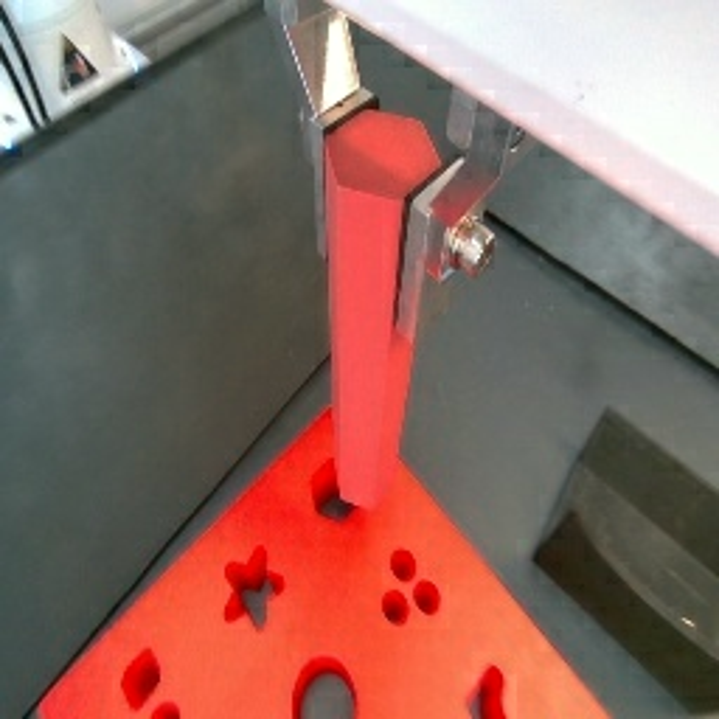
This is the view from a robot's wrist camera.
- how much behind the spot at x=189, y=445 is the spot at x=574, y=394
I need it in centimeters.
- 6.2 centimetres
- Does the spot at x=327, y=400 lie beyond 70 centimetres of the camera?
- No
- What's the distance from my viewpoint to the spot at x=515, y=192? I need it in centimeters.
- 47.1 centimetres
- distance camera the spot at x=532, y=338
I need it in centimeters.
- 42.0 centimetres
